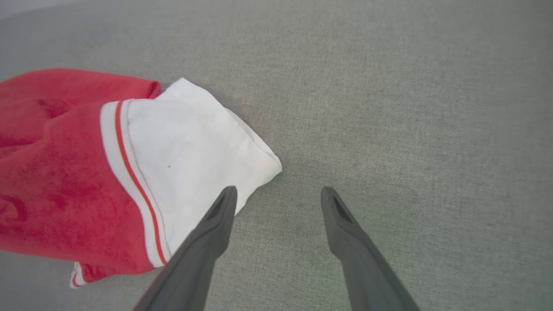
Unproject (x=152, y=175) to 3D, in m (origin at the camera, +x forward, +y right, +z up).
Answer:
(0.161, -0.093, -0.015)

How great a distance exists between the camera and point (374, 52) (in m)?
0.199

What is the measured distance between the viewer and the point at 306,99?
0.192 m

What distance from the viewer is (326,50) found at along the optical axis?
0.206 m

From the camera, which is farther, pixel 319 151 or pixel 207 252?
pixel 319 151

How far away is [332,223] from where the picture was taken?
86 millimetres

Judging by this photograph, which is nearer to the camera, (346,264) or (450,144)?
(346,264)

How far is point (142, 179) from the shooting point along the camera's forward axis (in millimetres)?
161

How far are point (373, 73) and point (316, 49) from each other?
0.195ft

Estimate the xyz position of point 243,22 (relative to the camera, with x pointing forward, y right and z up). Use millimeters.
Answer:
(236, -36, 149)

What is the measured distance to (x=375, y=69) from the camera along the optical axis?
0.632 ft

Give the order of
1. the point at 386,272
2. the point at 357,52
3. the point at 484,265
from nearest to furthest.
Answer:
1. the point at 386,272
2. the point at 484,265
3. the point at 357,52

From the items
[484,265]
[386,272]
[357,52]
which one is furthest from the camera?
[357,52]

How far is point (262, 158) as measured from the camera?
16.8 cm

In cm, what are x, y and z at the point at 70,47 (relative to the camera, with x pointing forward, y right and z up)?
(27.6, -27.7, 14.6)

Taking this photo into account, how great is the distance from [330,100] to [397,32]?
3.99 inches

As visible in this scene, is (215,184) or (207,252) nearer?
(207,252)

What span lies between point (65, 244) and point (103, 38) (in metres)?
0.255

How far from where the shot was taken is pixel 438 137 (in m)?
0.168

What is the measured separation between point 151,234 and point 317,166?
140 millimetres

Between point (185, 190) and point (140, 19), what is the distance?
0.254 m

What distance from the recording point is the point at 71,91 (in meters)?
0.200

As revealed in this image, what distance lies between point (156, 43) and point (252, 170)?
0.665 ft
